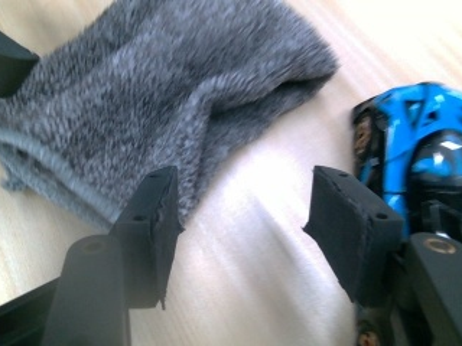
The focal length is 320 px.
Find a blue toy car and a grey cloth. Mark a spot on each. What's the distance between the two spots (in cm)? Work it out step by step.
Blue toy car: at (439, 142), depth ≈ 12.8 cm
Grey cloth: at (168, 87), depth ≈ 13.6 cm
Offset across the image ≈ 11.5 cm
Depth offset = 13.6 - 12.8 = 0.8 cm
Total distance = sqrt(offset across the image^2 + depth offset^2) = sqrt(11.5^2 + 0.8^2) = 11.5 cm
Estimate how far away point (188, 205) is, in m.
0.130
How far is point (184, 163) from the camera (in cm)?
11.9
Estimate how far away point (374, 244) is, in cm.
7.0
